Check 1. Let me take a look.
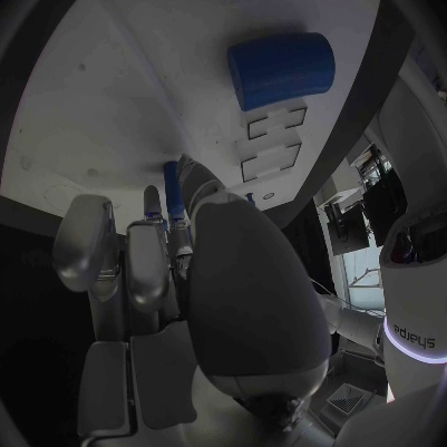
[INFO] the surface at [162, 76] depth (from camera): 7.2 centimetres
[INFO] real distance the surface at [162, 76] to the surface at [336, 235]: 204.2 centimetres
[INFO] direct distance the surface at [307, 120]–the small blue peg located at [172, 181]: 14.9 centimetres
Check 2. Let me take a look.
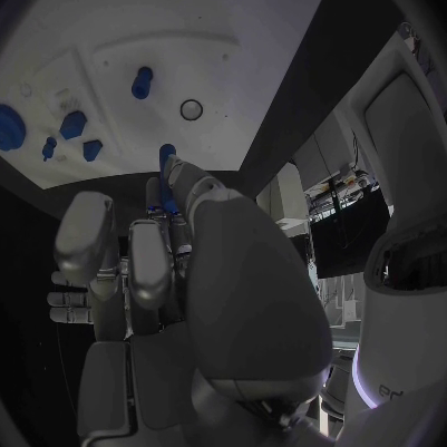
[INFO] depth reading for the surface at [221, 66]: 9.6 centimetres
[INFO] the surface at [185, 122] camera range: 14.3 centimetres
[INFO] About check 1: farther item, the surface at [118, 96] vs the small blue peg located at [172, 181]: The small blue peg located at [172, 181]
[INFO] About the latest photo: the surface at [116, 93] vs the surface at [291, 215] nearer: The surface at [116, 93]
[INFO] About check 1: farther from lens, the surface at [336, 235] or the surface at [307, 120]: The surface at [336, 235]
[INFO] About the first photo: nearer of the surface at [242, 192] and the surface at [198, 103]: The surface at [198, 103]
